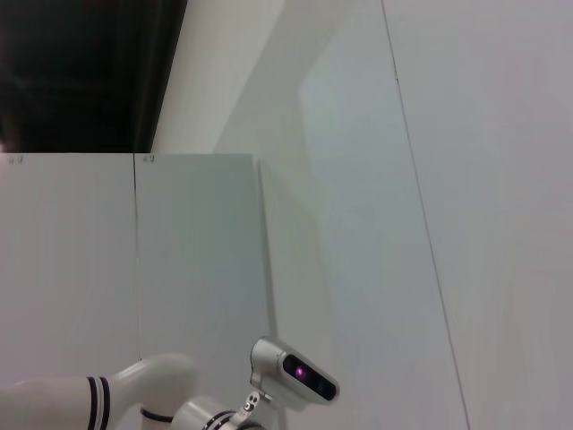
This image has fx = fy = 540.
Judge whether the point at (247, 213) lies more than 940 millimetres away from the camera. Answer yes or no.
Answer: Yes
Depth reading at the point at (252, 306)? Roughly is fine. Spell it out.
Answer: One thousand two hundred ninety-two millimetres
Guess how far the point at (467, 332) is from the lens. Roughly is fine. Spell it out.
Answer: Seven hundred twenty-three millimetres
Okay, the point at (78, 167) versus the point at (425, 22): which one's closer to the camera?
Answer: The point at (425, 22)
